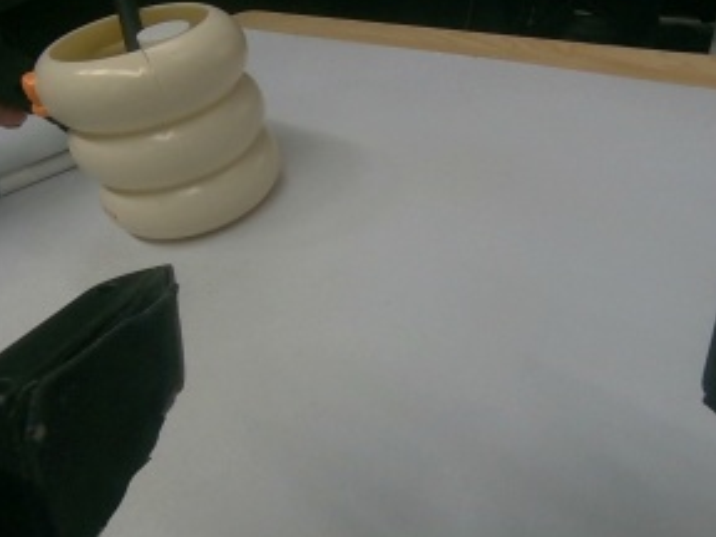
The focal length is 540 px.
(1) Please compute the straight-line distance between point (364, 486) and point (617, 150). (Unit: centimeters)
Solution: 22.8 centimetres
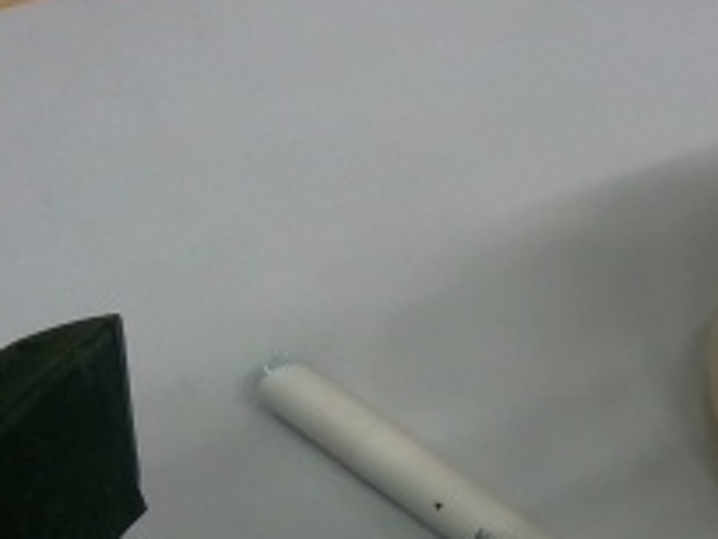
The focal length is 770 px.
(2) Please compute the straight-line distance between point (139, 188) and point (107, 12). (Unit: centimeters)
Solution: 7.5 centimetres
